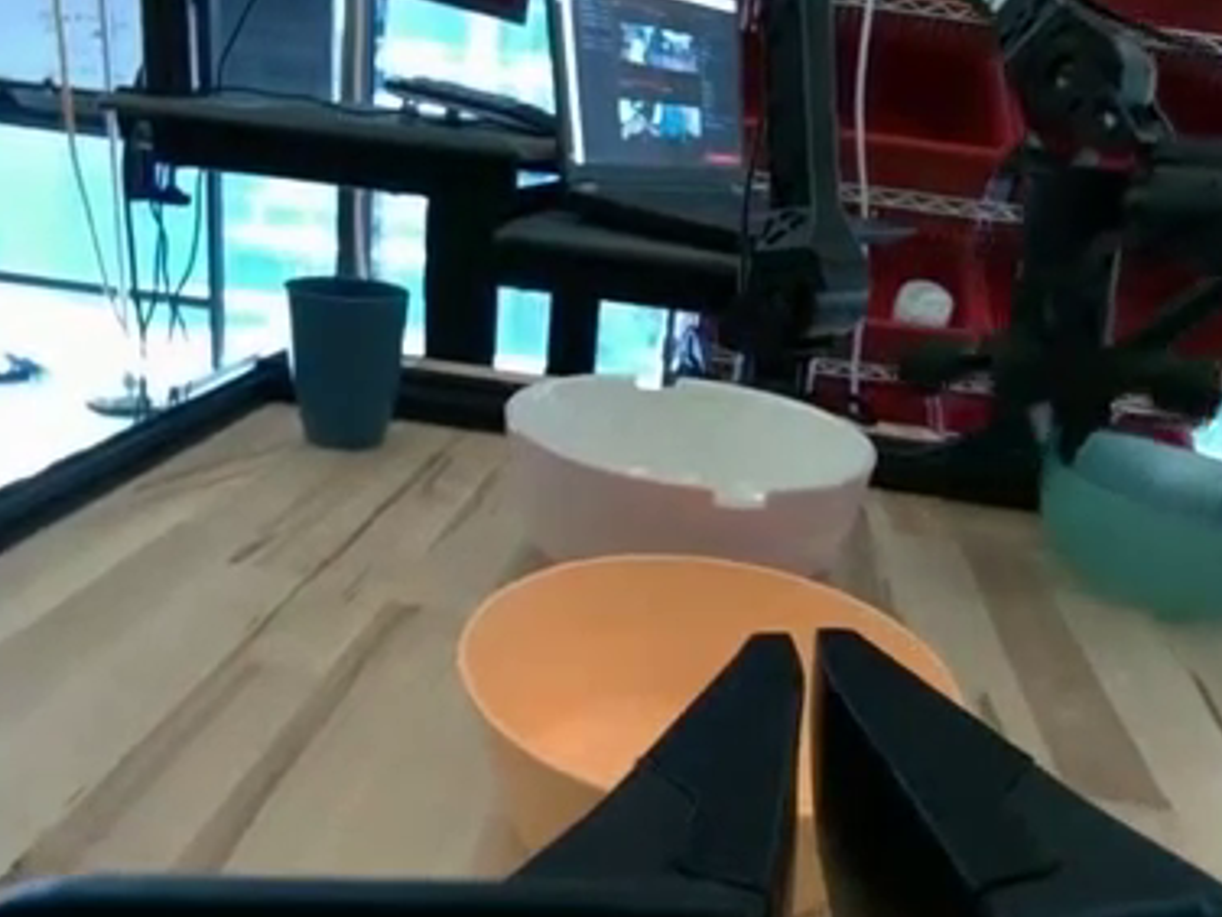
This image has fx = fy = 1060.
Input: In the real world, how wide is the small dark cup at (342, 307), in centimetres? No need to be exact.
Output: I'd estimate 7 cm.
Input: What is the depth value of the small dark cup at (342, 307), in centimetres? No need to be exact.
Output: The camera is 67 cm from the small dark cup at (342, 307).
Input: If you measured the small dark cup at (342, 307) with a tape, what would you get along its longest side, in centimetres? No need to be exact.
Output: It comes to about 11 cm.
